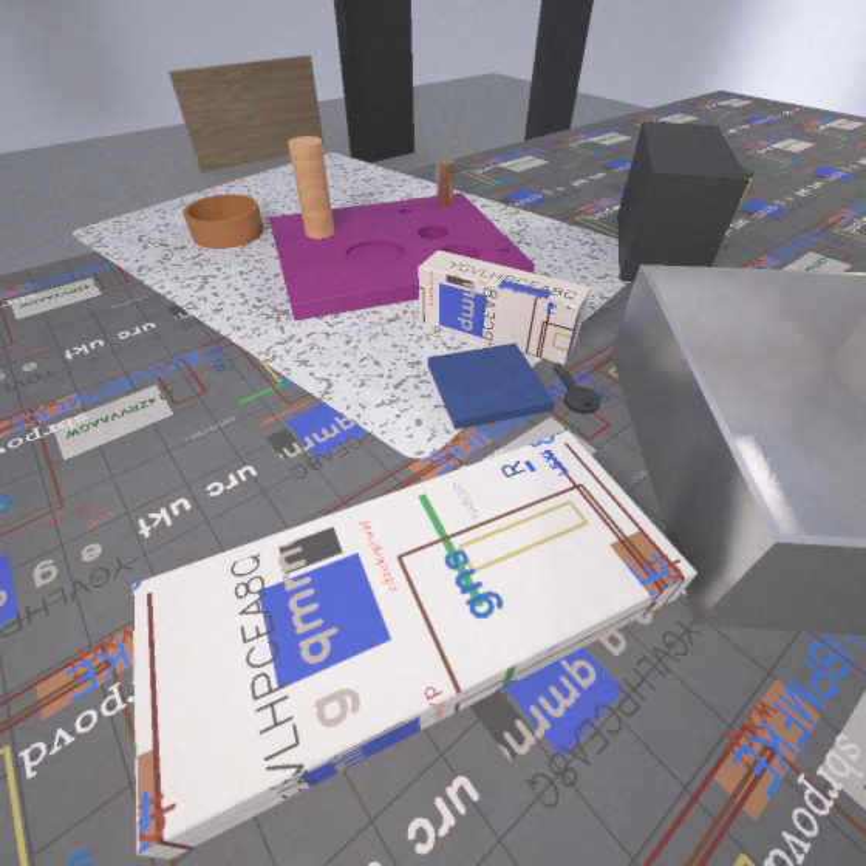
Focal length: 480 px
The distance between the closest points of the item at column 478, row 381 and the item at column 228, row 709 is 3.5 centimeters.
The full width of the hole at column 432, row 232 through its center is 2.7 centimeters.
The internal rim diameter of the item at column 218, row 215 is 5.6 centimeters.
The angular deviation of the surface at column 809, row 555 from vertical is 0°.
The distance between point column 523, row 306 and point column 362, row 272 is 13.5 centimeters.
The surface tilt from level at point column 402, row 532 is 0°.
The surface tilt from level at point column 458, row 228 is 0°.
